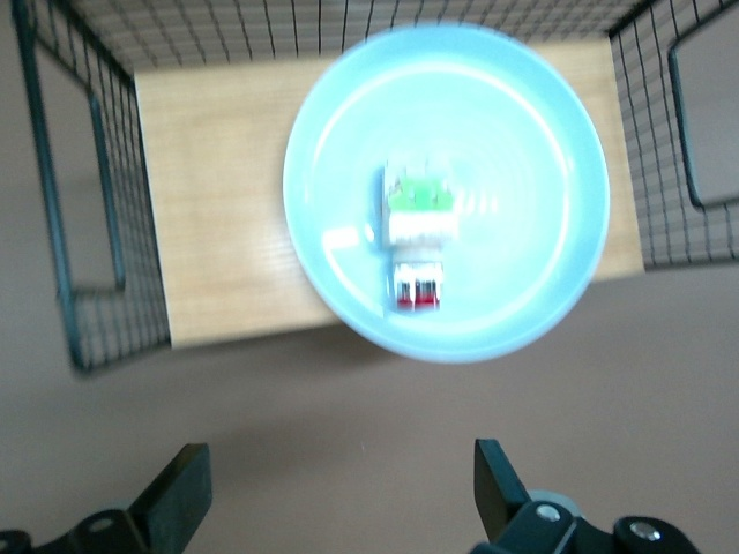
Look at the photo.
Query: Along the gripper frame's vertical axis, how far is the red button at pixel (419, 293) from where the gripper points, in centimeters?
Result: It's 5.0cm up.
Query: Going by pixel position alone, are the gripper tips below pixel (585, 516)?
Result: No.
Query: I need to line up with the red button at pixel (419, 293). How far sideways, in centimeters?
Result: Probably 3.4cm right.
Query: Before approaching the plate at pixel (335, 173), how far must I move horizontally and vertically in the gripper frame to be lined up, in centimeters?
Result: It's 1.1cm left and 11.5cm up in the gripper's frame.
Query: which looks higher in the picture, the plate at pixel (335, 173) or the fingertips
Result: The plate at pixel (335, 173) is higher in the picture.
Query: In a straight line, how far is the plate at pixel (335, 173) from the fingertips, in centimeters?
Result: Distance is 14.9cm.
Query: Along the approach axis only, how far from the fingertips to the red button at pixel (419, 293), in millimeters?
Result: Around 73mm forward.
